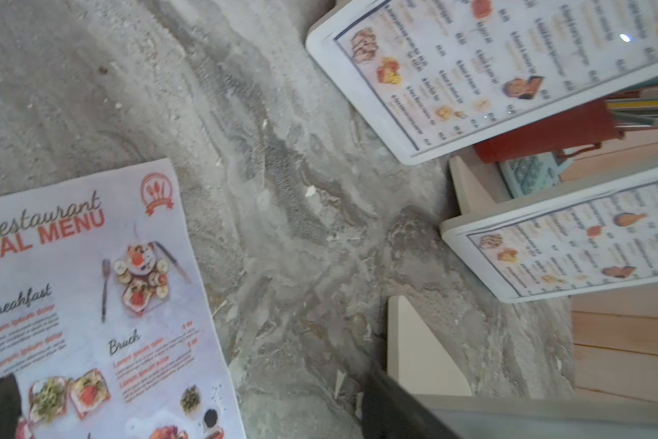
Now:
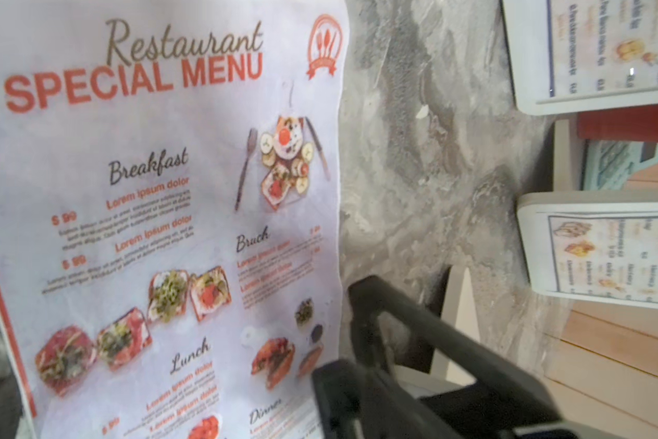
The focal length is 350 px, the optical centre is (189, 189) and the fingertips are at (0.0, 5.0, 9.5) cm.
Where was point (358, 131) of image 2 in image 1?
[259, 219]
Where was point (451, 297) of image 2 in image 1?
[392, 327]
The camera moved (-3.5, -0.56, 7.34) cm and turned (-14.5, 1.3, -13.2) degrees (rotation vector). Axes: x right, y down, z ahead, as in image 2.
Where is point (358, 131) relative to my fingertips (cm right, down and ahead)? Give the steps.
In image 1: (259, 219)
Lens distortion: small
Corrected for the turn = (259, 219) rotated by (14.5, -1.3, 13.2) degrees = (253, 145)
Shift in x = 253 - 358 = -105 px
Pixels from centre = 253 - 189 = 64 px
Depth = (focal length * move right - pixels from centre * move ahead) / shift = (350 * (-3.5) - 64 * 7.34) / (-105) = (-1225 - 469.76) / (-105) = -1694.76 / (-105) = 16.1 cm
Right of the camera ≈ 7.8 cm
Down from the camera ≈ -2.5 cm
From the fingertips = (right, down, depth) - fingertips = (7.8, -2.5, 16.1) - (0.0, 5.0, 9.5) = (7.8, -7.5, 6.6) cm
Would closing now pinch that exact spot? no
